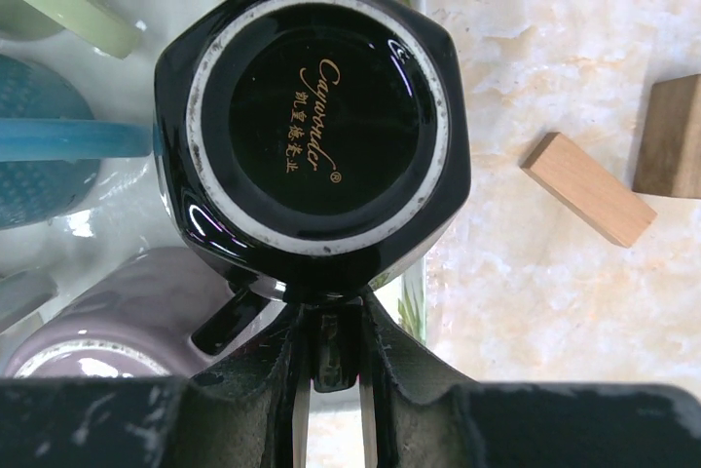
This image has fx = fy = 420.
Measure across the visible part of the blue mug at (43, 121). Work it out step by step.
True span ≈ 7.2 cm
Opposite edges: (43, 66), (43, 219)
Span in the image = 219 - 66 = 153 px
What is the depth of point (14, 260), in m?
0.23
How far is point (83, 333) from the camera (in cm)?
15.0
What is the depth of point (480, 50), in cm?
22.2
